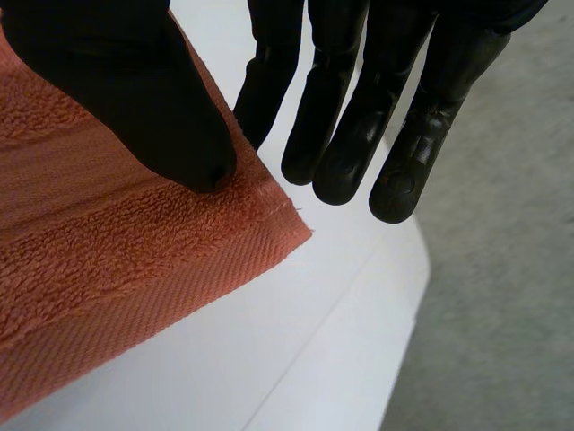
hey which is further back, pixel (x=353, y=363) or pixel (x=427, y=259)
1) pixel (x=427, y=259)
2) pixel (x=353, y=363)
1)
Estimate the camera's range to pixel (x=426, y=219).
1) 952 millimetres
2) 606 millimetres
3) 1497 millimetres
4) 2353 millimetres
2)
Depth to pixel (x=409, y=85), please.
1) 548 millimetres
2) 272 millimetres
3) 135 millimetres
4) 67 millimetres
1)
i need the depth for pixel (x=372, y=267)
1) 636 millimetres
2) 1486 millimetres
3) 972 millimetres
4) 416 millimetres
4)
